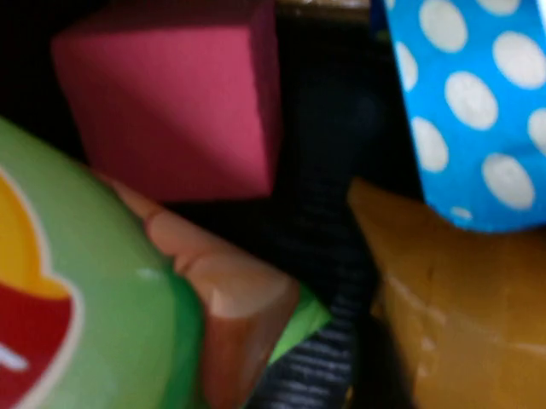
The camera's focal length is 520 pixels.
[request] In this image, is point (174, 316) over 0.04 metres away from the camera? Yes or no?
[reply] yes
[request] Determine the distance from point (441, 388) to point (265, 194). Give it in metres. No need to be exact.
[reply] Around 0.05 metres, point to point.
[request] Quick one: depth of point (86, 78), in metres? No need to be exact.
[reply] It's about 0.11 metres away.
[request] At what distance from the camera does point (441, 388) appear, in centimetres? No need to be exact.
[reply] Looks like 9 centimetres.
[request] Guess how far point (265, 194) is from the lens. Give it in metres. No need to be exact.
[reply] Roughly 0.12 metres from the viewpoint.
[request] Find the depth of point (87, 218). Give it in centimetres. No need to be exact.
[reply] I'd say 8 centimetres.
